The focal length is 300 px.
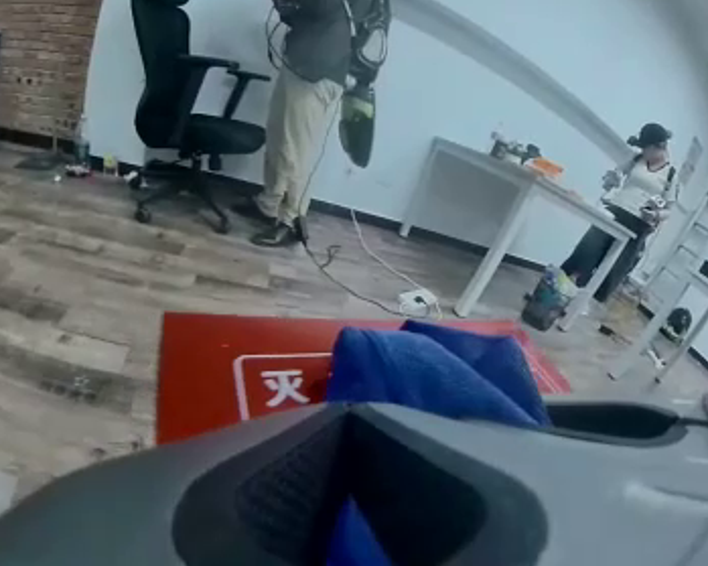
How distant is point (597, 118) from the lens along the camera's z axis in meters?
1.845

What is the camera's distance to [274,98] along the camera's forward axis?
113.1cm

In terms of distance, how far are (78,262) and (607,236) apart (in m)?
2.714

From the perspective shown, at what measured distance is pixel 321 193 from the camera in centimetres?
191.5

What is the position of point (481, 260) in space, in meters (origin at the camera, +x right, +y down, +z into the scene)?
(1.010, -0.166, 2.320)

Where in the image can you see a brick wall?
(19, 23)

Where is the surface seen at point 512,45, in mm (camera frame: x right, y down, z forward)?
(989, -1435, 1441)

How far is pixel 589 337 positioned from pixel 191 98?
8.544 ft

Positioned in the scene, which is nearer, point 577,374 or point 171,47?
point 171,47

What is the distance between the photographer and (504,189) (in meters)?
2.155

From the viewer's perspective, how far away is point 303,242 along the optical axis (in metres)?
1.491

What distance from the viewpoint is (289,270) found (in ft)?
4.158

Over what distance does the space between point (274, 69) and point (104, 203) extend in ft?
3.626

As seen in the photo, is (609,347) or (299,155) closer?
(299,155)

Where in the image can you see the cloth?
[435,372]

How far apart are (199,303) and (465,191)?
191.4cm

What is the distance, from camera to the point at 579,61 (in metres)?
1.543

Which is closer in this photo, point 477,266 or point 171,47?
point 171,47

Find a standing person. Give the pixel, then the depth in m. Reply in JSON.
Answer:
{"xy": [313, 65], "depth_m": 1.003}

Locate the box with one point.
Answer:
(220, 372)

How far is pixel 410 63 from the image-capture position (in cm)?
154.2
